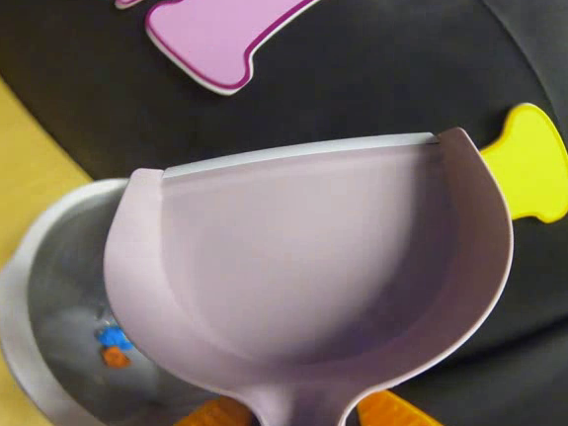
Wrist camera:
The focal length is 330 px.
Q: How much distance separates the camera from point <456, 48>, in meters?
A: roughly 0.232 meters
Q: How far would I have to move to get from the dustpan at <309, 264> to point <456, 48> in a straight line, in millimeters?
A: roughly 269 millimeters
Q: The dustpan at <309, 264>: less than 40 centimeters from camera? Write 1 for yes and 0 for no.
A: 1
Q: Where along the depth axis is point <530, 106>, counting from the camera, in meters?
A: roughly 0.235 meters
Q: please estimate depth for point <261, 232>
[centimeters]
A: roughly 16.9 centimeters
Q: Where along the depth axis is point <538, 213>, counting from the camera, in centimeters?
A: roughly 29.3 centimeters
